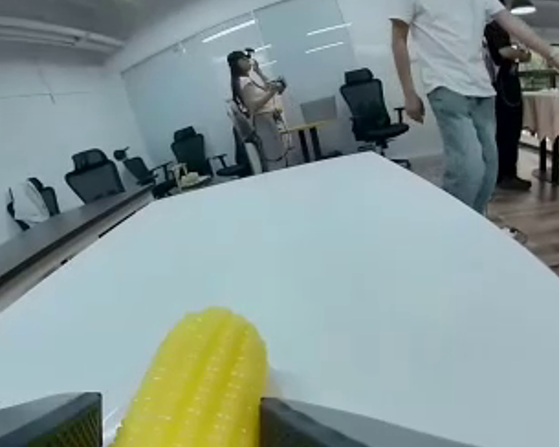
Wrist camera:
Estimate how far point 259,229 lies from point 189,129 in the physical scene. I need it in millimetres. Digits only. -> 4291
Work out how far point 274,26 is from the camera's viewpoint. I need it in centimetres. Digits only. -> 367.4
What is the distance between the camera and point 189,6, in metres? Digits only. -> 3.616
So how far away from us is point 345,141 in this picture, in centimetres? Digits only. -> 408.1
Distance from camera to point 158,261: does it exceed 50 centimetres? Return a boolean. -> false
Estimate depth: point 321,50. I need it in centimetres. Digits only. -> 373.2
